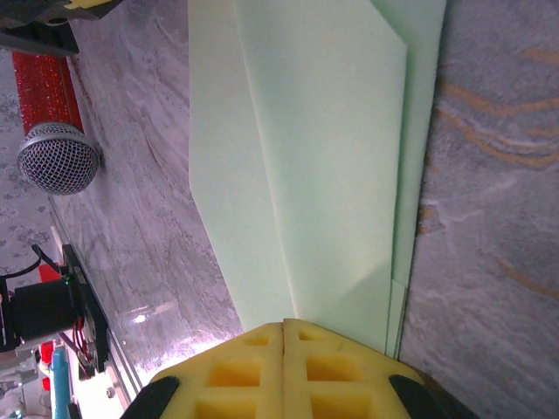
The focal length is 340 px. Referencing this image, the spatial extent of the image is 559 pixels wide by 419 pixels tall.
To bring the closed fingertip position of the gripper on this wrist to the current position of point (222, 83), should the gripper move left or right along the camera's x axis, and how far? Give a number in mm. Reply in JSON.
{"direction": "left", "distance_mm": 19}

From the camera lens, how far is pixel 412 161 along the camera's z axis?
0.204 feet

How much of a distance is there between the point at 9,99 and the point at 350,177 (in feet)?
2.204

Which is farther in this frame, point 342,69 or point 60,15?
point 60,15

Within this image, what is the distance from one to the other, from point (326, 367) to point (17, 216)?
0.728 meters

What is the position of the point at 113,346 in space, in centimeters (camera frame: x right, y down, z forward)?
(-16.4, 13.4, 33.0)

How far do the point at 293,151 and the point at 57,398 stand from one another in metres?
0.869

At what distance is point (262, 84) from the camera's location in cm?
8.9

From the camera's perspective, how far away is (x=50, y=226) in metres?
0.652

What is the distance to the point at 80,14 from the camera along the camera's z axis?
0.375 ft

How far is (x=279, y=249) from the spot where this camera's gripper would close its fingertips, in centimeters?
2.5

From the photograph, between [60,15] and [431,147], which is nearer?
[431,147]

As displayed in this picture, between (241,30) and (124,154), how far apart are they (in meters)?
0.150

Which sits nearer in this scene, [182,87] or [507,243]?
[507,243]

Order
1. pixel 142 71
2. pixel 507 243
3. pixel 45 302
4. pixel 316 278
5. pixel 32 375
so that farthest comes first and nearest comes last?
pixel 32 375, pixel 45 302, pixel 142 71, pixel 316 278, pixel 507 243

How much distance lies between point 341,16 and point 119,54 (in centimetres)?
17.5

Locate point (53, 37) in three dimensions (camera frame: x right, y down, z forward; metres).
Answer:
(-0.085, -0.065, 0.126)

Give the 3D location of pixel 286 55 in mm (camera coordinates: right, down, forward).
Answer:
(1, -36, 79)

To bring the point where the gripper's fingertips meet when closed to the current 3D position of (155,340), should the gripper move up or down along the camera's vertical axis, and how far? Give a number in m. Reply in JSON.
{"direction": "down", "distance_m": 0.046}

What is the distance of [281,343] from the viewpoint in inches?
3.04

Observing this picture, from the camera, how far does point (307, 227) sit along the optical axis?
83 millimetres

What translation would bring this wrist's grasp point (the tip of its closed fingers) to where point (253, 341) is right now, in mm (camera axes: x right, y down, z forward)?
(-7, -4, -13)

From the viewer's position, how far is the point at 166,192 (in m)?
0.165

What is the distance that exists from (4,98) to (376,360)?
68.7 cm

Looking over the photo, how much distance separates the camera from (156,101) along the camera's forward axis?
160 millimetres

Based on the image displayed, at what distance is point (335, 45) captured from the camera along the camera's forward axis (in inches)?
2.68

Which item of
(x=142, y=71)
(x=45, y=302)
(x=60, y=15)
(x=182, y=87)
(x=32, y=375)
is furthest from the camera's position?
(x=32, y=375)
